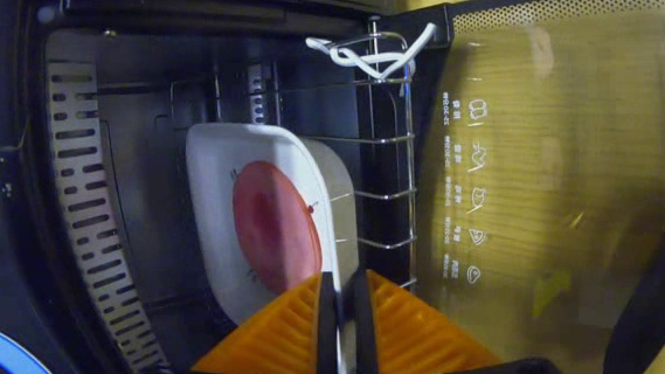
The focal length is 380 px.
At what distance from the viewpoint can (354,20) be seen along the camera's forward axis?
0.15m

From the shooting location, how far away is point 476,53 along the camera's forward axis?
164 millimetres

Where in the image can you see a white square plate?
[217, 185]

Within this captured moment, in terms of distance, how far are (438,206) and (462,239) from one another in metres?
0.02

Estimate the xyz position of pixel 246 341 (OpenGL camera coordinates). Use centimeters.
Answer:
(-2.6, -5.4, -10.4)

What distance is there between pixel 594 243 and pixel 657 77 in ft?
0.29

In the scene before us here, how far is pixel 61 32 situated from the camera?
0.08m

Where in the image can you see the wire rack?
(388, 158)

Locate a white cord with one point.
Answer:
(369,63)

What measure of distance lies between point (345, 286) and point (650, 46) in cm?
17.0

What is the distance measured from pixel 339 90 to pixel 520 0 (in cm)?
9.3

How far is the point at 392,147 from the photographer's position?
0.545 feet

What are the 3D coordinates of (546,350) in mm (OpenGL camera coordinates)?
(111, -107, -166)

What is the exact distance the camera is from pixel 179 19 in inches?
4.08

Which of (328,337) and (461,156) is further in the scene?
(461,156)

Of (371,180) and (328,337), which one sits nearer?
(328,337)

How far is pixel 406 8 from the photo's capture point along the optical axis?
18.5 centimetres

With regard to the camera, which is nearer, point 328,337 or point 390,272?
point 328,337

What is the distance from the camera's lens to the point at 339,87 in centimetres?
17.1

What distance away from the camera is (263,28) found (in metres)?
0.12
